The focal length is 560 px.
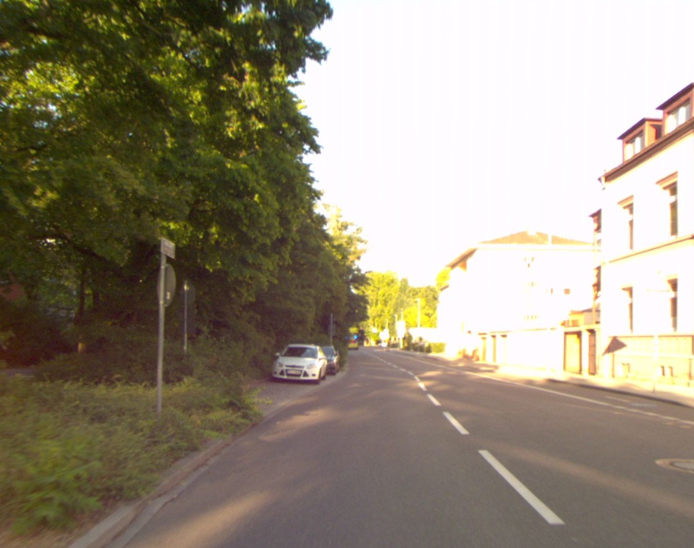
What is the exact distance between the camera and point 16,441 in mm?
5757

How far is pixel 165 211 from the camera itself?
9.08 meters

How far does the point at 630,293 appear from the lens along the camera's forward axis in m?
24.9

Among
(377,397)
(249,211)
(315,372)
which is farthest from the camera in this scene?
(315,372)

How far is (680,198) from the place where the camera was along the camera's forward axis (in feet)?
69.3

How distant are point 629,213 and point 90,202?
2381 cm

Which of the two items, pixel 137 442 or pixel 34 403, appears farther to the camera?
pixel 34 403

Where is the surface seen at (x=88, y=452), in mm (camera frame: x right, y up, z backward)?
(-2700, -1869, -5636)

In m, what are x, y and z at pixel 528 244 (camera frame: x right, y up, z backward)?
(16.58, 2.50, -51.60)

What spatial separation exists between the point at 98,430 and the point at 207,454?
4.83ft

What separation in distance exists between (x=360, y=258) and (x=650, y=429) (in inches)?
2052

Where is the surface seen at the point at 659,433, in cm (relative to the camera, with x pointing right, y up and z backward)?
(582, -298, -1008)

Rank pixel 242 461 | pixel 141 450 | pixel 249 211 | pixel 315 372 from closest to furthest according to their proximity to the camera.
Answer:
1. pixel 141 450
2. pixel 242 461
3. pixel 249 211
4. pixel 315 372

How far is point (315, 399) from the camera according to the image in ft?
53.0

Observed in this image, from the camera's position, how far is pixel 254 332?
24.4 meters

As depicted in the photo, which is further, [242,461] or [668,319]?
[668,319]

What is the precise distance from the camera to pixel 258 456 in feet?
25.8

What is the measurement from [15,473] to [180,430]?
2.86 metres

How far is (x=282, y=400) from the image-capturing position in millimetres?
15483

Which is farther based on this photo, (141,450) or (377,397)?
(377,397)

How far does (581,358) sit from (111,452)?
28.4 meters

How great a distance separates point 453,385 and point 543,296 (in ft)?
112

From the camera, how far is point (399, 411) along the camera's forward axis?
43.6 ft
